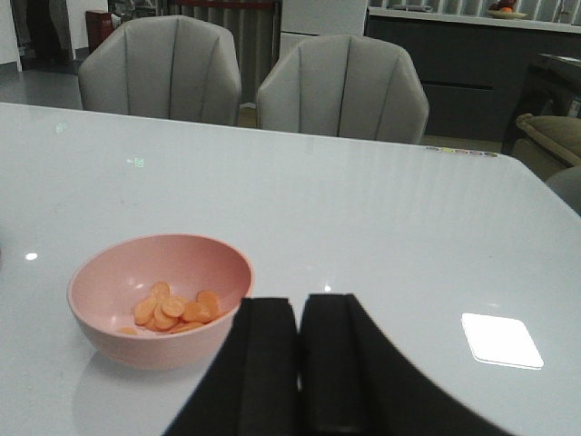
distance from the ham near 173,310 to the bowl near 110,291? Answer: 5.2 centimeters
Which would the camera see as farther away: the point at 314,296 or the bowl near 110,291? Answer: the bowl near 110,291
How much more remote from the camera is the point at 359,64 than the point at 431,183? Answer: 56.9 centimeters
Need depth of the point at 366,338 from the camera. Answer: 9.1 centimeters
